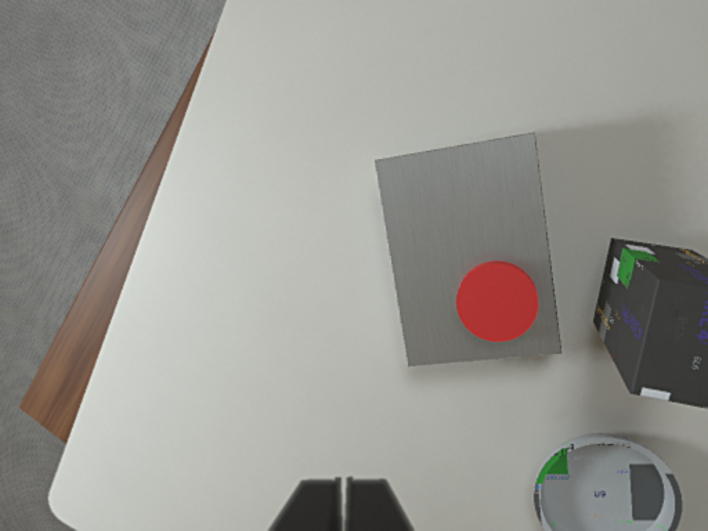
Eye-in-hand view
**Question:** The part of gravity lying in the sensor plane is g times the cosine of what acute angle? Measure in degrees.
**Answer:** 73

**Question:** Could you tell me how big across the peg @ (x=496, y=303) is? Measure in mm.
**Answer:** 42

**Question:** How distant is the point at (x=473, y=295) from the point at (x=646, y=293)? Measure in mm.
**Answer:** 90

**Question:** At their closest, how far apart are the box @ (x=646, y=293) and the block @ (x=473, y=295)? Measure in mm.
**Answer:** 21

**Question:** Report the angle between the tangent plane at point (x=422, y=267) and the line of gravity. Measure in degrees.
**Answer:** 90

